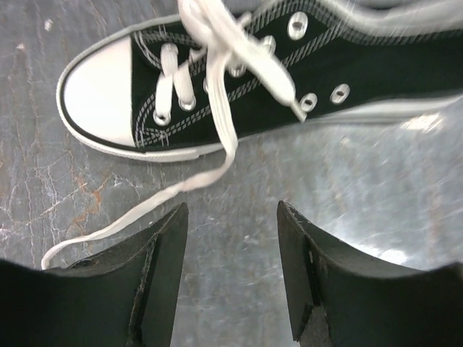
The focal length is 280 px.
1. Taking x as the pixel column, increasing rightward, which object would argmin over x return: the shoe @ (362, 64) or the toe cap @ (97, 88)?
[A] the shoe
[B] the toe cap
B
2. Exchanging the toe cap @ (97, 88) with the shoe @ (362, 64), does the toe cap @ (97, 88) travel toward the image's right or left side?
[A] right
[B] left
A
